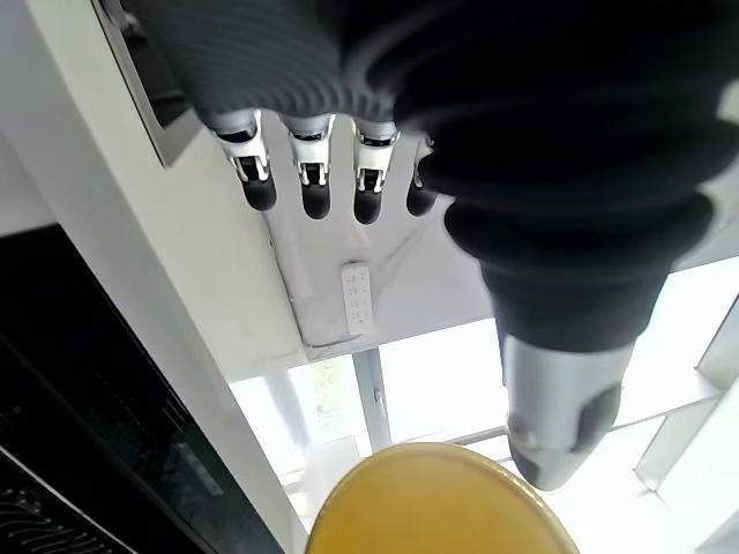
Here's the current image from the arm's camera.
Estimate depth: the point at column 107, row 202. -> Around 17.8 centimeters.
How far back from the lens is the point at column 584, row 448? -> Around 7.1 centimeters.
Estimate the real-world distance between the point at column 584, row 448 and the point at column 201, row 107. -> Around 11.8 centimeters.
How much distance separates the camera from the point at column 319, row 42? -> Around 6.1 centimeters.
Give me the range from the camera to the point at column 393, row 90. -> Around 6.4 centimeters.
Who is nearer to the camera, the point at column 319, row 291 or the point at column 201, row 107? -> The point at column 201, row 107.
